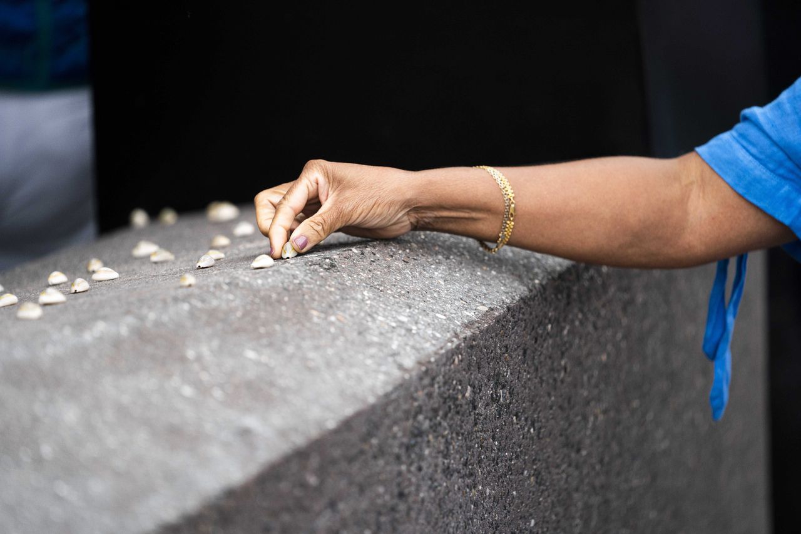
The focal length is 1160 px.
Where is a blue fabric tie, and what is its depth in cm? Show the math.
Location: (723, 331)
Edge pixels: (714, 419), (727, 260)
Size in the image = √((727 − 714)² + (419 − 260)²) = 160 px
True size ≈ 14.5 cm
Distance from the camera = focal length × true size / size in the image = 1160 × 14.5 / 160 = 105.1 cm
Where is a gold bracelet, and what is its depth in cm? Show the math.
Location: (505, 211)
Edge pixels: (499, 171), (500, 249)
Size in the image = √((500 − 499)² + (249 − 171)²) = 78 px
True size ≈ 6.6 cm
Distance from the camera = focal length × true size / size in the image = 1160 × 6.6 / 78 = 98.2 cm
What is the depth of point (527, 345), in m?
0.958
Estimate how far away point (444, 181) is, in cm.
95.9
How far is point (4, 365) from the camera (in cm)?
71.3
